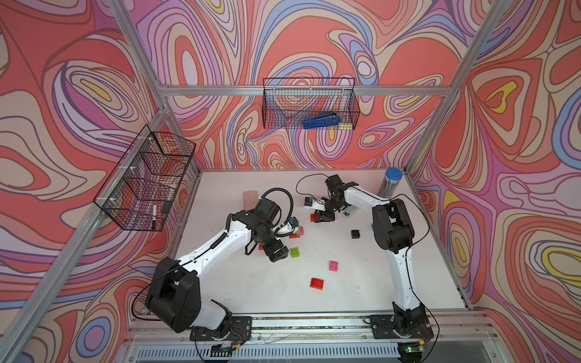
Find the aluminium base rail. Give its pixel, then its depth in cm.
(332, 338), 73.8 cm
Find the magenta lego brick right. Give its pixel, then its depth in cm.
(333, 266), 87.3 cm
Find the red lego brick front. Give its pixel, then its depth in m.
(319, 284), 0.831 m
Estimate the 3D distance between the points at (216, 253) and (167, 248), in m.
0.646
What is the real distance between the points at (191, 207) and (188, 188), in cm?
16.5
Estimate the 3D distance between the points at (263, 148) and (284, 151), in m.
0.109
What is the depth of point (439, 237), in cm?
102.0
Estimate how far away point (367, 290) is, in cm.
83.8
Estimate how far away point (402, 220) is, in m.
0.621
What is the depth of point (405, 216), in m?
0.625
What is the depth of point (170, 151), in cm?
100.4
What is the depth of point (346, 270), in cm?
88.4
